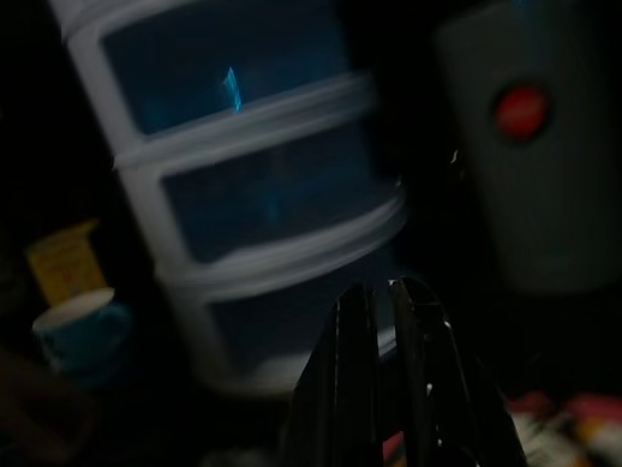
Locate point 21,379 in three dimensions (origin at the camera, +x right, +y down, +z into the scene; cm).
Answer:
(-23.6, 11.9, 41.4)

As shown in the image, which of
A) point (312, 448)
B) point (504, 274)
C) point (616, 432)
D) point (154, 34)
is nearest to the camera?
point (312, 448)

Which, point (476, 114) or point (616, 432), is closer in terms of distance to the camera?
point (616, 432)

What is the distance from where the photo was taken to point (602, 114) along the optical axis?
374mm

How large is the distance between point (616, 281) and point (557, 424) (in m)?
0.205

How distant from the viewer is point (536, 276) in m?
0.421

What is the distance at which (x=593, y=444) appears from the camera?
0.797 feet

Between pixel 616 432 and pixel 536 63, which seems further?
pixel 536 63

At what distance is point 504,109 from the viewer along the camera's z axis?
37.6 centimetres

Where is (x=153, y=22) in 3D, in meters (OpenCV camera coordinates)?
(-0.110, -0.148, 0.348)

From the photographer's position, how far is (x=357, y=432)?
70mm

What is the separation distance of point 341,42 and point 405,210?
168 millimetres

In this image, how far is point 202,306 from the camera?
403 mm

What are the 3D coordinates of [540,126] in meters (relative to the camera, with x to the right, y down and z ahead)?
(0.177, -0.082, 0.370)

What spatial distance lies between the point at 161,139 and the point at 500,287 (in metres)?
0.329

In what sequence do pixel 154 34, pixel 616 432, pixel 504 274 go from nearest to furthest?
pixel 616 432 < pixel 154 34 < pixel 504 274

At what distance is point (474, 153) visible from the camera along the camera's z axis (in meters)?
0.418

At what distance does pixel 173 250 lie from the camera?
0.399 metres

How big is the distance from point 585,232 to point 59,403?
0.463m

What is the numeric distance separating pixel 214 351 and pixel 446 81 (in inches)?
11.85

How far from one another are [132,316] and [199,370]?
0.443ft

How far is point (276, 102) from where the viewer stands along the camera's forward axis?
35.8 centimetres

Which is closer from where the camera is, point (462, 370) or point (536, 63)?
point (462, 370)
